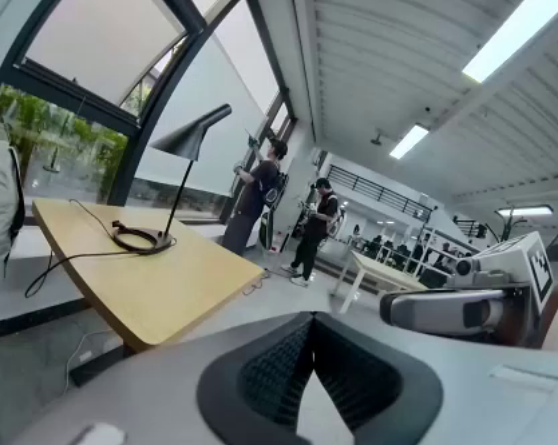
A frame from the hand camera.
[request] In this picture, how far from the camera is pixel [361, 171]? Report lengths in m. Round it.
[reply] Around 4.2 metres
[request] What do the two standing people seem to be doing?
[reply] Working with handheld devices while wearing backpacks
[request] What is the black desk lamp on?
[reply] A light wooden table
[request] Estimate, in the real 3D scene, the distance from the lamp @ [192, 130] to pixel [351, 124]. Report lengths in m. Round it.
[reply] Around 3.7 metres
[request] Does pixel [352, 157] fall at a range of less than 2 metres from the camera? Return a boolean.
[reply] False
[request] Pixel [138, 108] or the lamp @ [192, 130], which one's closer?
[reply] The lamp @ [192, 130]
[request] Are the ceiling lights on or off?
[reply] On
